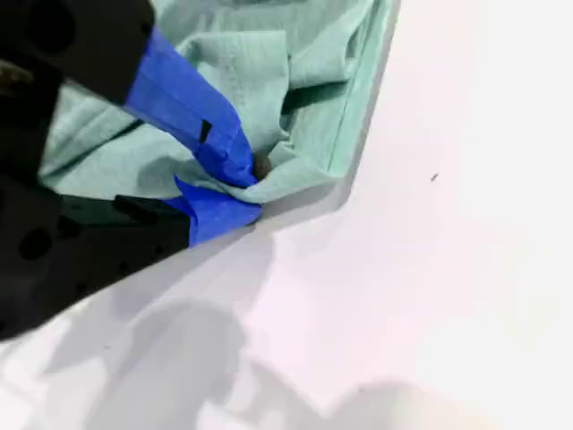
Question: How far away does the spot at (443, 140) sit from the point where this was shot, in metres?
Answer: I'd estimate 0.145 m.

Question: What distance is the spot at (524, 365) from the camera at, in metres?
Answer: Roughly 0.117 m from the viewpoint.

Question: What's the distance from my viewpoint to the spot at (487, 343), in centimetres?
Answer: Somewhere near 12.2 cm.

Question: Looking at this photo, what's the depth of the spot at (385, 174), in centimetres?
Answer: Depth: 14.9 cm.

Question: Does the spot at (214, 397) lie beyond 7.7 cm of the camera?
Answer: Yes

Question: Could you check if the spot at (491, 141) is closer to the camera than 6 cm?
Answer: No

